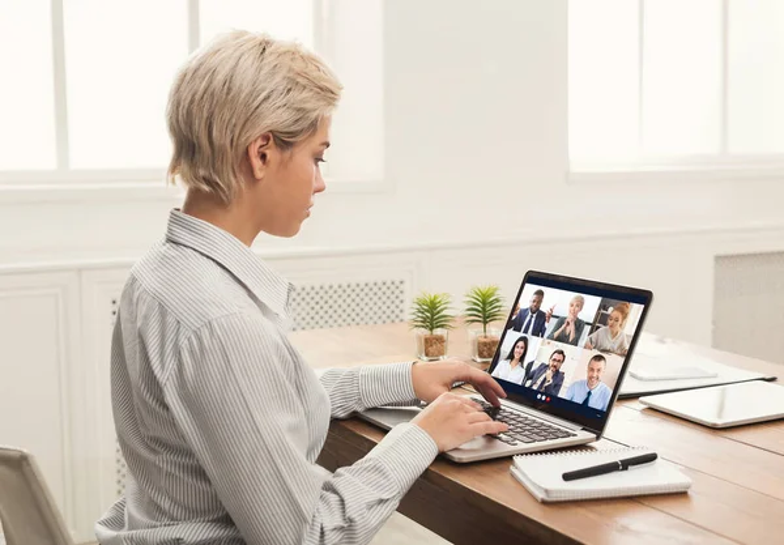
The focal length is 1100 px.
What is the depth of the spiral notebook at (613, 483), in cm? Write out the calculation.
Opposite edges: (516, 479), (679, 469)
Physical span across the line of sight ≈ 22.1 cm
Apparent span = √((679 − 516)² + (479 − 469)²) = 163 px
Depth = focal length × physical span ÷ apparent span = 1100 × 22.1 ÷ 163 = 149.1 cm
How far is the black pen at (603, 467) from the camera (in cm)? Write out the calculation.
Opposite edges: (562, 478), (657, 457)
Physical span across the line of sight ≈ 13.3 cm
Apparent span = √((657 − 562)² + (478 − 457)²) = 97 px
Depth = focal length × physical span ÷ apparent span = 1100 × 13.3 ÷ 97 = 150.8 cm
